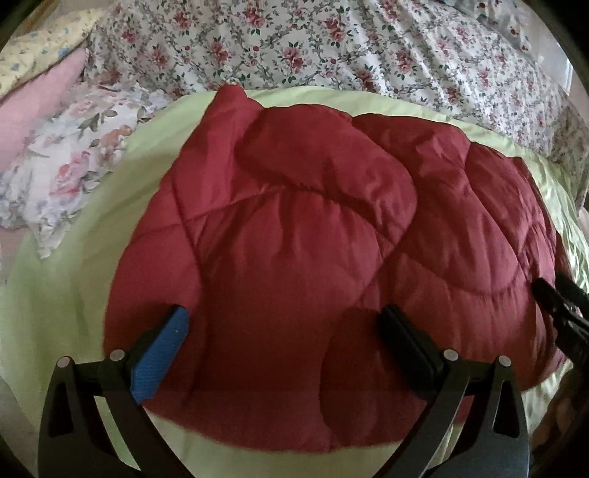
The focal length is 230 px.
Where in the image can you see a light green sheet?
(74, 279)

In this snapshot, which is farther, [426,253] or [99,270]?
[99,270]

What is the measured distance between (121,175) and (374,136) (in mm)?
378

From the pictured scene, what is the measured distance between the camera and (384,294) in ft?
0.344

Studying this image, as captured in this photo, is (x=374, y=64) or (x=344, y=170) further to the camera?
(x=374, y=64)

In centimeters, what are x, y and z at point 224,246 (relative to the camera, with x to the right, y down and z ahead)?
(-3.3, 0.4, 12.2)

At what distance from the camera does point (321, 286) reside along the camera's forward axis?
108 mm

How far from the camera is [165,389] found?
0.281 ft

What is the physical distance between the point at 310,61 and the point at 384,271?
0.412 metres

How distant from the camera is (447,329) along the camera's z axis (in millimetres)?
86

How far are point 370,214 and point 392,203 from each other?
20 millimetres

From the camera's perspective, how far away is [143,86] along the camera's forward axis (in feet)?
1.189

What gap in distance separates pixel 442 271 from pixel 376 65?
1.368ft

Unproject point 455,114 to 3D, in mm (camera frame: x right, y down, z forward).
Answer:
(398, -290, 346)

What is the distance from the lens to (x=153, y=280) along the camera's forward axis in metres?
0.114

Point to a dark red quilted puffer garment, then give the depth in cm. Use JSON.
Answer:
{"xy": [331, 265], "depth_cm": 11.3}

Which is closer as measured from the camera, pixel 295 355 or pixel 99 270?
pixel 295 355

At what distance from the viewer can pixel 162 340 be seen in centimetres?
7.8

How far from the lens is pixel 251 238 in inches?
4.84
